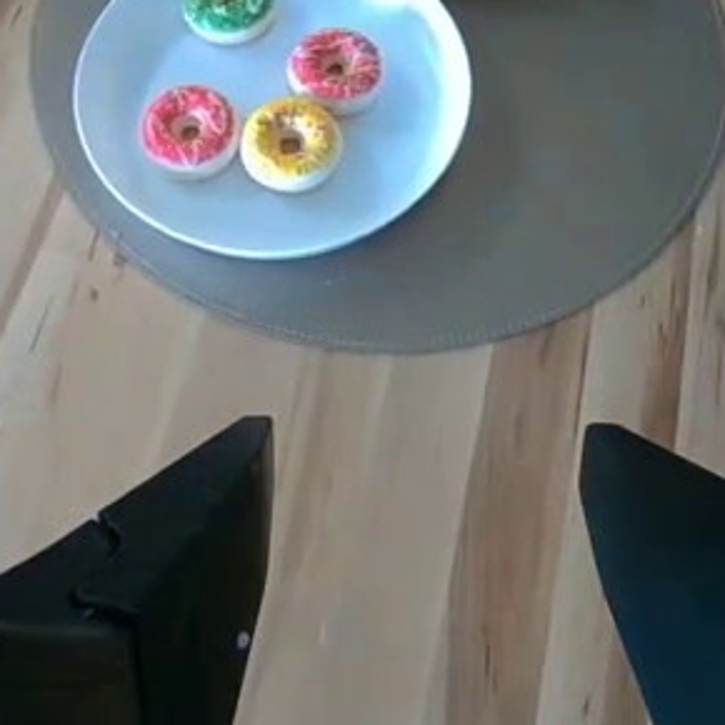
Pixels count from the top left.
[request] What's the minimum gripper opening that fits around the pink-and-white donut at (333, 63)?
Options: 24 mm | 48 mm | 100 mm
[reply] 48 mm
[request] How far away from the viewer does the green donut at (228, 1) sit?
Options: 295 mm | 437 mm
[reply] 437 mm
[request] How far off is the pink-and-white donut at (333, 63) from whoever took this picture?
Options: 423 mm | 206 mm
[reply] 423 mm
